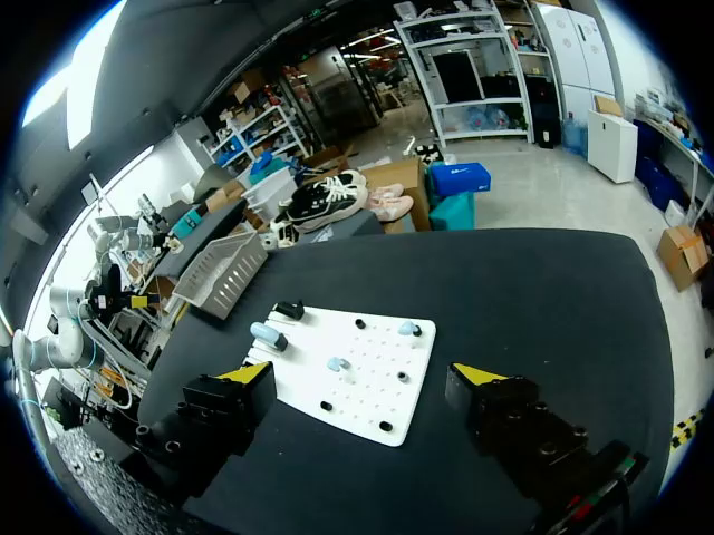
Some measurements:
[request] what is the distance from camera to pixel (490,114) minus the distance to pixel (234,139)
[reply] -1.3 m
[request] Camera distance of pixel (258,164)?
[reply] 2.3 m
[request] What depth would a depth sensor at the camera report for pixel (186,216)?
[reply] 1.7 m
